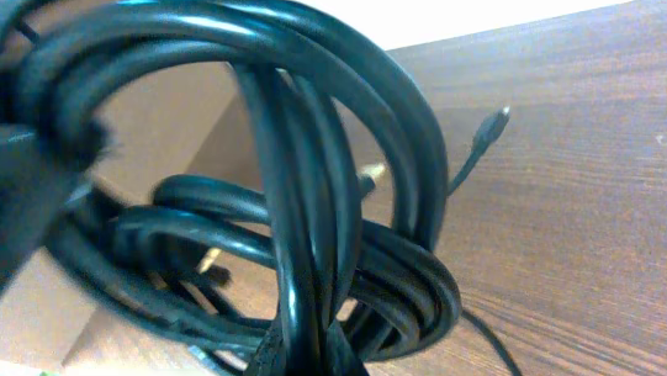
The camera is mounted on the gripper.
**Question:** I'd like to know which is nearer the camera: the surface at (206, 170) or the surface at (649, 155). Tell me briefly.
**Answer:** Closer: the surface at (649, 155)

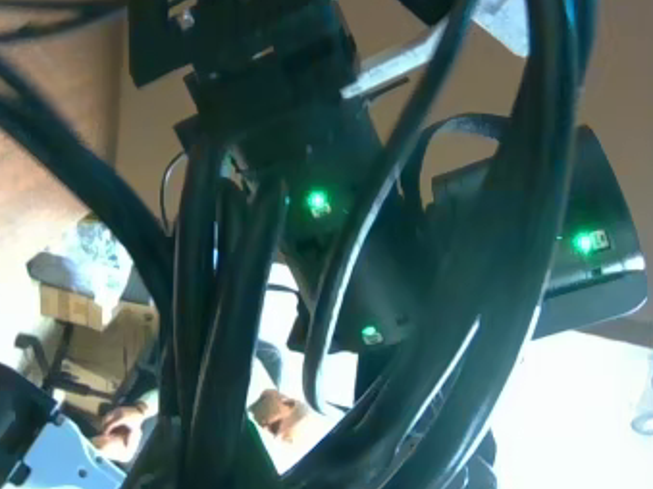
**Question:** I'd like to know which is nearer the camera: the surface at (172, 480) or the surface at (68, 247). Tell me briefly.
**Answer:** Closer: the surface at (172, 480)

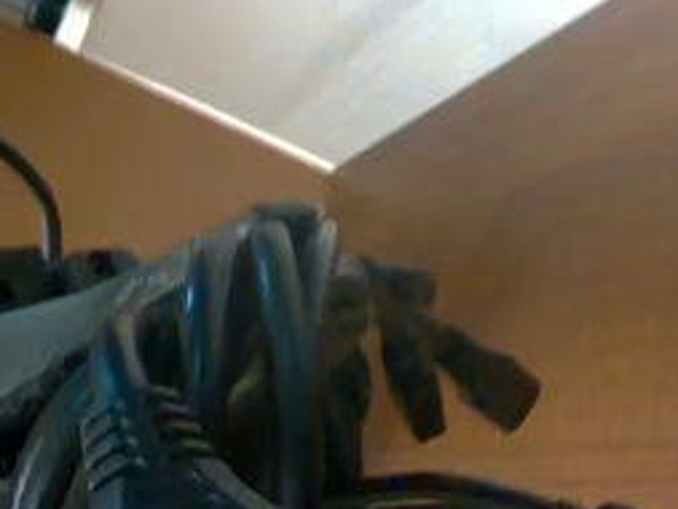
**Question:** I'd like to know which is nearer the camera: the surface at (143, 480) or the surface at (628, 440). Tell me briefly.
**Answer:** Closer: the surface at (143, 480)

